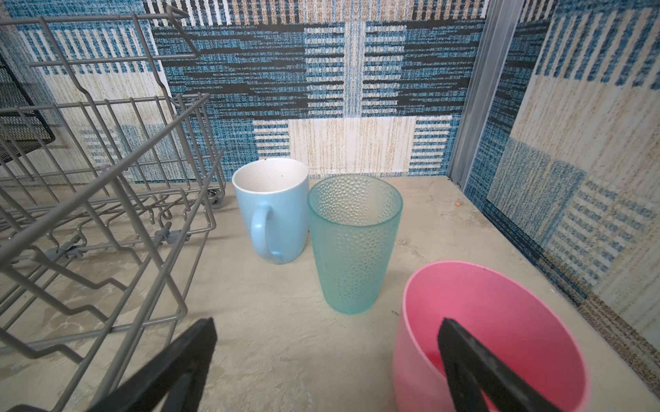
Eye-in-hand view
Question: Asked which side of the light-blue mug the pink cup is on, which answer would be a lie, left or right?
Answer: left

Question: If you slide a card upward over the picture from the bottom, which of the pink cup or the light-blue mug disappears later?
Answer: the light-blue mug

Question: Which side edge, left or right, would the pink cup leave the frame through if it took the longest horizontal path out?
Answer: left

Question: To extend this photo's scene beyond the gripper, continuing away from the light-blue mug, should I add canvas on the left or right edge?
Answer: right

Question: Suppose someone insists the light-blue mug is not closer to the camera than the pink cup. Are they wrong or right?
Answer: right

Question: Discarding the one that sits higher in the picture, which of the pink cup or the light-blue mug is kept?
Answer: the pink cup

